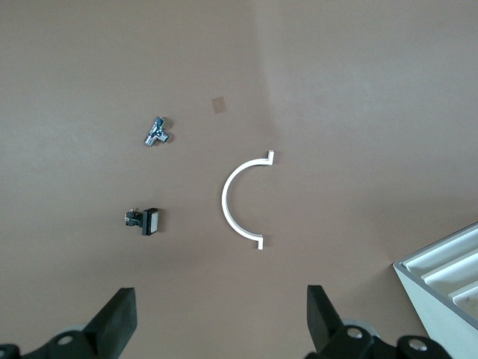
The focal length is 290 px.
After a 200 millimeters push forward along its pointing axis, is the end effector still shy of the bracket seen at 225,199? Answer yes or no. Yes
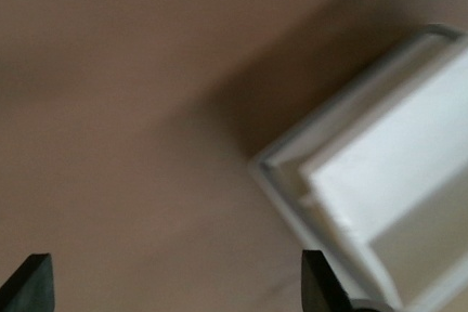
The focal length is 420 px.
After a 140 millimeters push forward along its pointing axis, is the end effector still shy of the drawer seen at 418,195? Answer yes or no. Yes
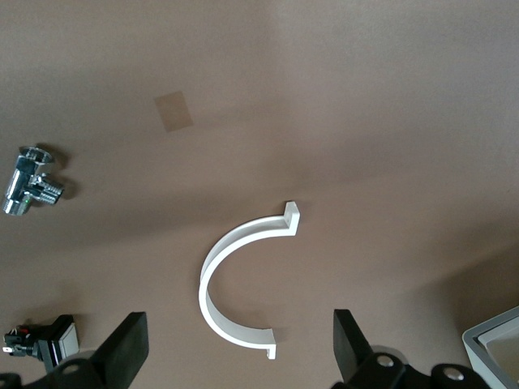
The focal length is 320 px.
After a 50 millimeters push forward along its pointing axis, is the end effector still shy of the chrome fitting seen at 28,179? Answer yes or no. Yes
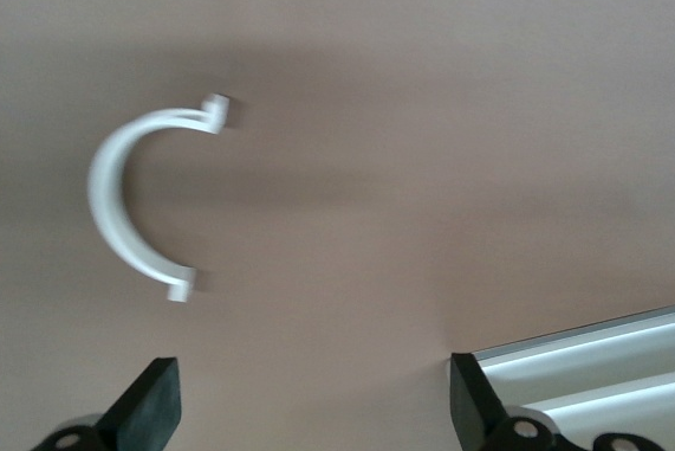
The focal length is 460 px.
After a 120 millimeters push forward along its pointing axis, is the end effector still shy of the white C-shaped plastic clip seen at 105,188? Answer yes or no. Yes
